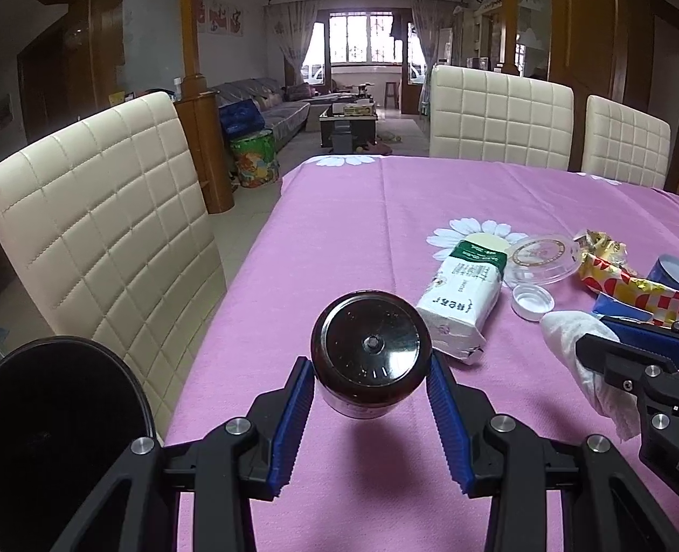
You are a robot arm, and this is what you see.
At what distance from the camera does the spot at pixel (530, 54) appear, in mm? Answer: 1665 mm
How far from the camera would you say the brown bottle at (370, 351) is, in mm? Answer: 111 mm
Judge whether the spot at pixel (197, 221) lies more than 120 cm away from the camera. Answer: No
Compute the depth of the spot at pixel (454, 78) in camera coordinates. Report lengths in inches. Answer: 25.9 in
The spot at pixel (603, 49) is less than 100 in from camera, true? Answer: Yes
